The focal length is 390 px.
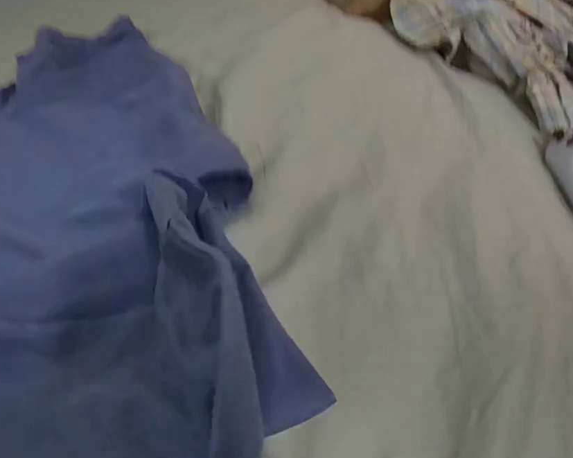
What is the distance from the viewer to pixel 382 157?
0.876 ft

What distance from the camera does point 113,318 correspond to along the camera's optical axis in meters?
0.167

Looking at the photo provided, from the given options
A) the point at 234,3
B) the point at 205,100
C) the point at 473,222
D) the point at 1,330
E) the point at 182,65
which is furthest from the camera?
the point at 234,3

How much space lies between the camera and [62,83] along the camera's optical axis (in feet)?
1.007

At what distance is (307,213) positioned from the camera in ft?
0.736

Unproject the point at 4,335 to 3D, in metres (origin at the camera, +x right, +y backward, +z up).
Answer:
(-0.130, -0.145, -0.045)

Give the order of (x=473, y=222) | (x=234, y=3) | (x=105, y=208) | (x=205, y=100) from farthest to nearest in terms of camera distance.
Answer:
(x=234, y=3), (x=205, y=100), (x=473, y=222), (x=105, y=208)

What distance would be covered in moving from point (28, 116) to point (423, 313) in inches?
12.81

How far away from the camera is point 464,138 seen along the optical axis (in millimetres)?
300

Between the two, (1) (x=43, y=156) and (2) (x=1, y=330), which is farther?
(1) (x=43, y=156)

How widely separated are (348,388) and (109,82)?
0.976ft

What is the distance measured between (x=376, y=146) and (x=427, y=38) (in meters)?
0.229

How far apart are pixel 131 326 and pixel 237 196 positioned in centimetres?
9.6

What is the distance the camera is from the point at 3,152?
0.245 metres

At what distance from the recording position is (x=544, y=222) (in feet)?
0.807

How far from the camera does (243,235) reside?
209mm

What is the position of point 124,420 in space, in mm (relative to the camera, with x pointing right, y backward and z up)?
(-65, -136, -76)

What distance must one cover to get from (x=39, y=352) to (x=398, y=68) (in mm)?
388

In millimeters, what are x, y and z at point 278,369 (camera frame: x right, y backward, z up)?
(-3, -153, -57)

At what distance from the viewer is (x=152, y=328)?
0.165 metres

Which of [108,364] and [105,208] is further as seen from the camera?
[105,208]

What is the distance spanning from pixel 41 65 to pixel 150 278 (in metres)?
0.295
